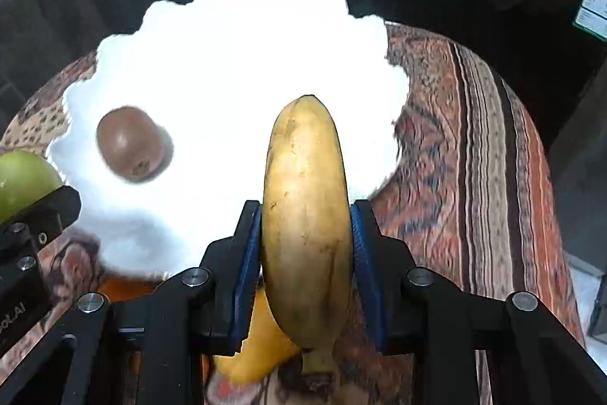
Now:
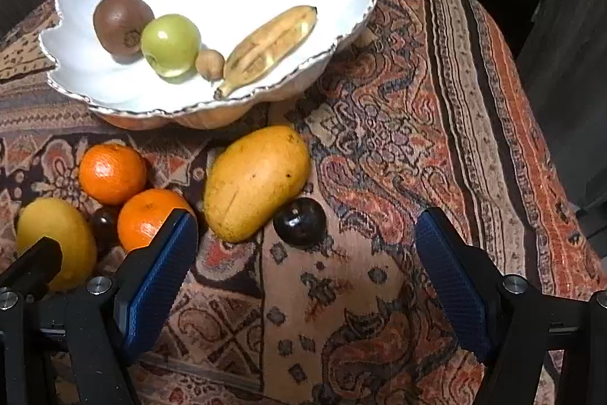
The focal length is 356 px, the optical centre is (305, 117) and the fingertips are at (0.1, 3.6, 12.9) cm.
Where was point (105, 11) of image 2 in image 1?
[108, 132]
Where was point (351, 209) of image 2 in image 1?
[353, 365]
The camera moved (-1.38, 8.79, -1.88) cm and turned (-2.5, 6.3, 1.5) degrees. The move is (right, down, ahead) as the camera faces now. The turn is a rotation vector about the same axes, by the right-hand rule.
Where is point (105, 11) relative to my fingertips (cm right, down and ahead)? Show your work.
Match in image 1: (108, 132)
Lens distortion: too large to triangulate
Depth by eye ≈ 25.4 cm
Right of the camera ≈ -16.7 cm
Down from the camera ≈ -8.9 cm
From the fingertips = (right, down, depth) − fingertips = (-16.7, -8.9, 25.4) − (0.1, 3.6, 12.9) = (-16.8, -12.5, 12.5) cm
Between the fingers? no
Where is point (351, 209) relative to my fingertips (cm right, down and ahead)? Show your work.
Match in image 1: (353, 365)
Lens distortion: too large to triangulate
Depth by eye ≈ 20.5 cm
Right of the camera ≈ 2.7 cm
Down from the camera ≈ 5.5 cm
From the fingertips = (right, down, depth) − fingertips = (2.7, 5.5, 20.5) − (0.1, 3.6, 12.9) = (2.6, 1.9, 7.6) cm
Between the fingers? no
